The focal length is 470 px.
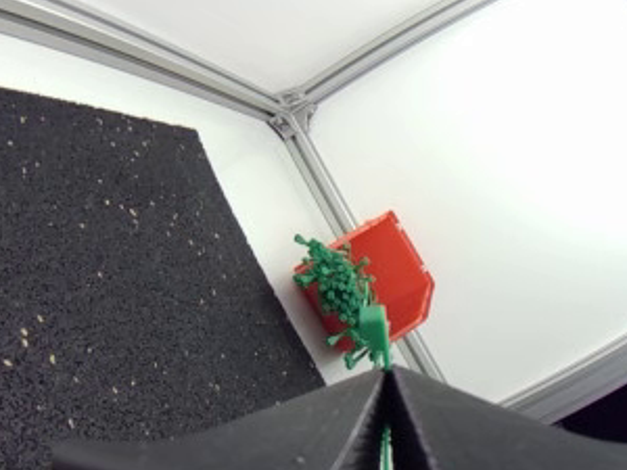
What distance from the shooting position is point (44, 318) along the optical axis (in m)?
0.251

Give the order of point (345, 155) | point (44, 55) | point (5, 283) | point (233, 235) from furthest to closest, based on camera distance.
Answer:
point (345, 155), point (233, 235), point (44, 55), point (5, 283)

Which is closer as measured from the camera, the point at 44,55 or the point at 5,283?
the point at 5,283

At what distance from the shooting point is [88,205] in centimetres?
33.5

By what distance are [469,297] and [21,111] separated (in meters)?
0.758

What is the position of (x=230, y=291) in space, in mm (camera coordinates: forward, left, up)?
(451, 80, -54)

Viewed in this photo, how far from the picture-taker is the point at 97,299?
297 mm

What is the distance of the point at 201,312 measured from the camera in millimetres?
394

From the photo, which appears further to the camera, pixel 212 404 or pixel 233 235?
pixel 233 235

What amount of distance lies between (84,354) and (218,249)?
0.723 feet

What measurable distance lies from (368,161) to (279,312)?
45.6 centimetres

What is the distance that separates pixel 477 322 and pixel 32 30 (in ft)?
2.674

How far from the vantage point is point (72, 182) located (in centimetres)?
33.0

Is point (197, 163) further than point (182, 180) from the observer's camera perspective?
Yes

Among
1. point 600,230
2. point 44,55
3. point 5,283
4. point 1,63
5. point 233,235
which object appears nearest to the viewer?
point 5,283

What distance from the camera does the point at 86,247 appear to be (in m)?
0.313

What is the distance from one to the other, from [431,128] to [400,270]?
0.911 feet

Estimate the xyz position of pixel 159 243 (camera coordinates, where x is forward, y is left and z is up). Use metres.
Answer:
(0.392, 0.132, -0.006)

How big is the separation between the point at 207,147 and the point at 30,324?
1.290 feet

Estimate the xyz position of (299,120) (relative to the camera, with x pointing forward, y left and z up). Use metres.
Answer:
(0.891, 0.029, 0.220)

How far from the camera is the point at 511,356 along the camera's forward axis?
804mm

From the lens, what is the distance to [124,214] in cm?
36.9

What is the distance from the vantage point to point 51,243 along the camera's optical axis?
28.5 cm
